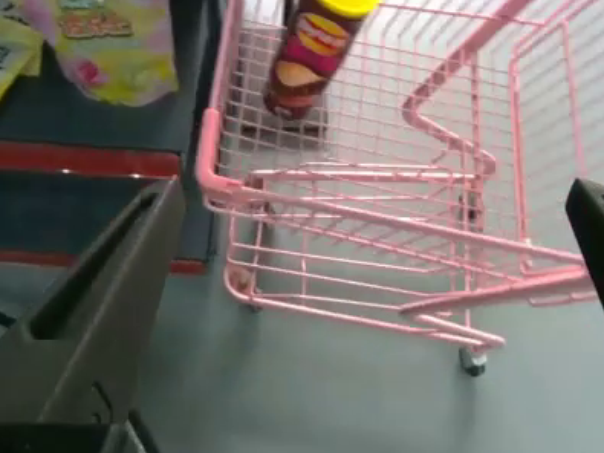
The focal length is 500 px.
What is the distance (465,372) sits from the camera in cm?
113.8

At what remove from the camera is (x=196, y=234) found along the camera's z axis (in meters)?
1.051

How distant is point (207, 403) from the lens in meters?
1.082

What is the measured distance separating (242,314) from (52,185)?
47.6cm

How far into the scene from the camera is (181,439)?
1062 mm

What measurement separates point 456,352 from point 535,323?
0.217m

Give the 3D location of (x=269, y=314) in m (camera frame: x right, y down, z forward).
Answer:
(-0.071, 0.197, 1.135)

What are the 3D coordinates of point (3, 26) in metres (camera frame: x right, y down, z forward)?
(-0.401, -0.270, 0.691)

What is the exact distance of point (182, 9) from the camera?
2.265 ft

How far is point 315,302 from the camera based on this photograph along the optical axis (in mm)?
1127

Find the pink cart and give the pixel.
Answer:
[461,166]

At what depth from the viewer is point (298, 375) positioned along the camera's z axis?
110.9cm

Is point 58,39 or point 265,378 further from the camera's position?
point 265,378

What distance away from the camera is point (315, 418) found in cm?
109.2

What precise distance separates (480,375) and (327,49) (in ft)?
3.030

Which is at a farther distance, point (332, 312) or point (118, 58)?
point (332, 312)

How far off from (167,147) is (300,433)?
0.700 meters

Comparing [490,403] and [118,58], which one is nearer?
[118,58]
